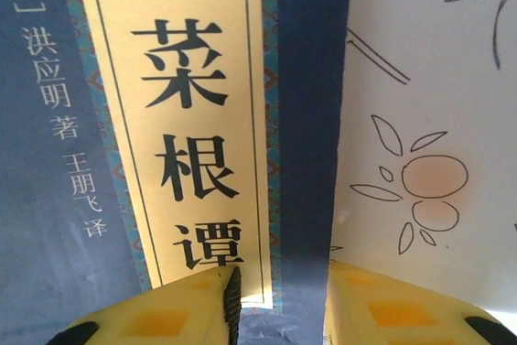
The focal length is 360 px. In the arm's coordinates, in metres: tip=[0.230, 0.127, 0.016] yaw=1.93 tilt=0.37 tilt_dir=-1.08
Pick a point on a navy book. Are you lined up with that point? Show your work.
Navy book: at (299, 199)
Where the gripper would land: (279, 279)
Error right in the picture ~ 0.006 m
Error up in the picture ~ 0.029 m
Picture right, in the arm's axes = (cos(yaw), sin(yaw)) = (cos(1.93), sin(1.93)) = (-0.352, 0.936)
Picture up, in the arm's axes = (-sin(yaw), cos(yaw)) = (-0.936, -0.352)
Move = error right * picture right + error up * picture up = 0.006 * (-0.352, 0.936) + 0.029 * (-0.936, -0.352) = (-0.029, -0.005) m
New position = tip + move = (0.230, 0.127) + (-0.029, -0.005) = (0.201, 0.122) m
Length of the move = sqrt((-0.029)**2 + (-0.005)**2) = 0.029 m
Lined up (within 0.02 m)? 0.029 >= 0.02, so no
